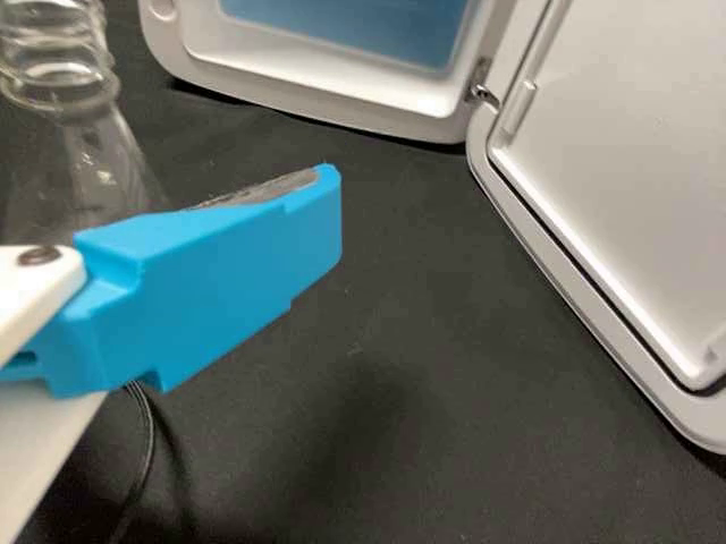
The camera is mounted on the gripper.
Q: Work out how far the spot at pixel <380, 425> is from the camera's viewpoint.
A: 233 millimetres
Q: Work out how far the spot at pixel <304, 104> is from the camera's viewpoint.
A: 393 millimetres
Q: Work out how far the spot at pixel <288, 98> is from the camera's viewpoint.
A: 390 millimetres
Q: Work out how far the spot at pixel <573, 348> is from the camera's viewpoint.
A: 288 millimetres
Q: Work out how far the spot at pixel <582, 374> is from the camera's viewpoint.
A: 276 millimetres
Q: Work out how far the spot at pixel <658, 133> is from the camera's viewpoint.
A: 245 millimetres
